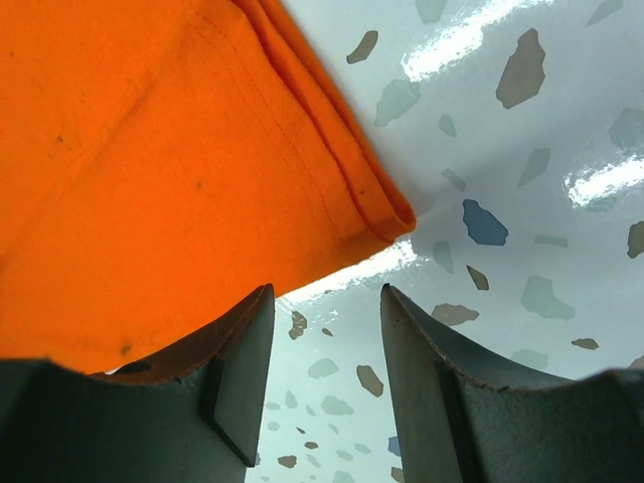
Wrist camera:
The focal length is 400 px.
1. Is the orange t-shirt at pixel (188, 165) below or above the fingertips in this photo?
Above.
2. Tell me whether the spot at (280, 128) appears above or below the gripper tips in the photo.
Above.
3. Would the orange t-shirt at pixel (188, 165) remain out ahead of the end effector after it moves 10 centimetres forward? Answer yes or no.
No.
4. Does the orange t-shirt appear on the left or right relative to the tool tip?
Left.
